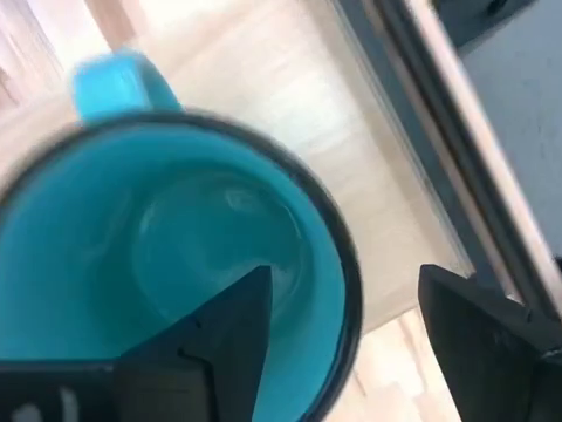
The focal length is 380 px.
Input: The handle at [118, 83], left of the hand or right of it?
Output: Left.
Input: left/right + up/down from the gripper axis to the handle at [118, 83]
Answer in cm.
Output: Left by 7.0 cm; up by 5.2 cm.
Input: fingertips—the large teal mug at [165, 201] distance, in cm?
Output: About 10.9 cm.
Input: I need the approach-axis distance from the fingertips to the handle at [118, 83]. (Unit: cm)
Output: About 2.9 cm.
